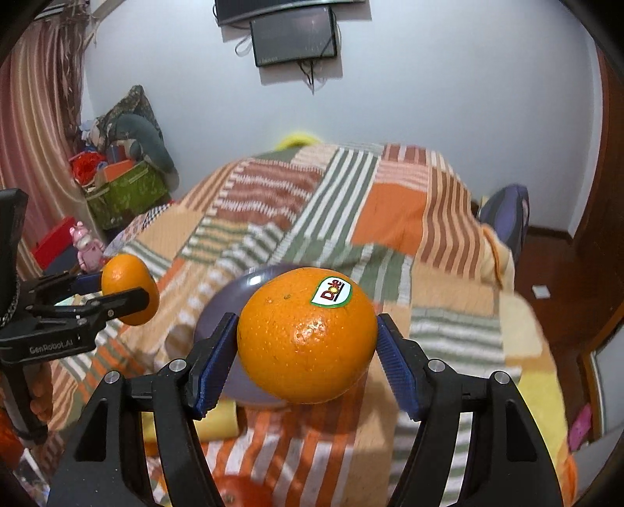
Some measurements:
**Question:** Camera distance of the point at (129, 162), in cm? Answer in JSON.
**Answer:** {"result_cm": 112.1}

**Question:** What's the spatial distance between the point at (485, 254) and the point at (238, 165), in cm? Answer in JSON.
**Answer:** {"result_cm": 54.5}

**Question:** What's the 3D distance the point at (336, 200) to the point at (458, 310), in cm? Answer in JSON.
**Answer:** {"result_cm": 29.2}

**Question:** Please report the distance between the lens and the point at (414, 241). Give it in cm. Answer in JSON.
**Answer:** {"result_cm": 34.8}

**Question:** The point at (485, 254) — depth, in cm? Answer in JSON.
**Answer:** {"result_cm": 33.8}

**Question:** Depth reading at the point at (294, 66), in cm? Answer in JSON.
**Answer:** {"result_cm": 90.6}

